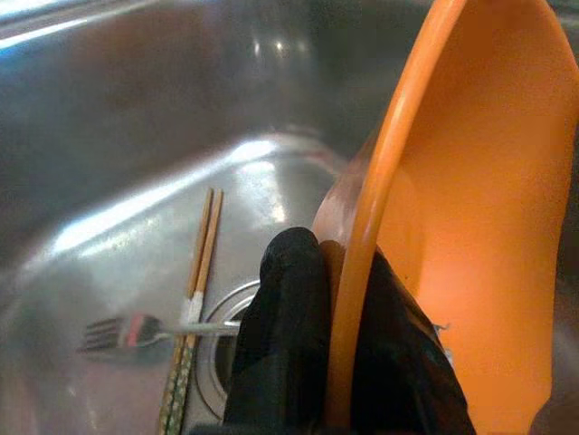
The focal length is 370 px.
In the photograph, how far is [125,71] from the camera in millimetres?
270

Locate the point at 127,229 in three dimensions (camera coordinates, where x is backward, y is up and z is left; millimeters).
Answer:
(-315, -11, 142)

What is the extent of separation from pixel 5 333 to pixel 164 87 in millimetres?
210

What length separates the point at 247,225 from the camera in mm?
319

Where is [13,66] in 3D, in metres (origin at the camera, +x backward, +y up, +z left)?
(-0.235, 0.098, 0.181)

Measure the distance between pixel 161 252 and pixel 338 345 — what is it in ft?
0.884

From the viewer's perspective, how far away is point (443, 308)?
16.6 cm

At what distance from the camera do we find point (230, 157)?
347mm

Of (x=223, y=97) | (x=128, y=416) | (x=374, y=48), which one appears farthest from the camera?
(x=223, y=97)

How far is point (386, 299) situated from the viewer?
61mm

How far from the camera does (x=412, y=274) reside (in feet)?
0.536

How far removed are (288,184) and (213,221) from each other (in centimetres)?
7.7

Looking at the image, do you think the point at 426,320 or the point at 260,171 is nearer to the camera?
the point at 426,320

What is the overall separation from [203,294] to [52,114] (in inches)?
6.61

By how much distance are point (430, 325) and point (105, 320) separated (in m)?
0.264

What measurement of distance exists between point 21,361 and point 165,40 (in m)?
0.246

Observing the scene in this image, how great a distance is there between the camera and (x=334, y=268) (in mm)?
71

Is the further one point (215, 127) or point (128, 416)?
point (215, 127)

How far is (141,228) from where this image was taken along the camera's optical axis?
1.040 ft

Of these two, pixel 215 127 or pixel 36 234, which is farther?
pixel 215 127

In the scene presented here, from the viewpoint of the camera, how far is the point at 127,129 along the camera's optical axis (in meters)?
0.290

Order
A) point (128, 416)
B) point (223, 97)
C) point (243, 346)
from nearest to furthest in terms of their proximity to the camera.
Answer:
point (243, 346) → point (128, 416) → point (223, 97)

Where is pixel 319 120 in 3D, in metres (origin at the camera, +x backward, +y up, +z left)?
(-0.335, 0.089, -0.026)
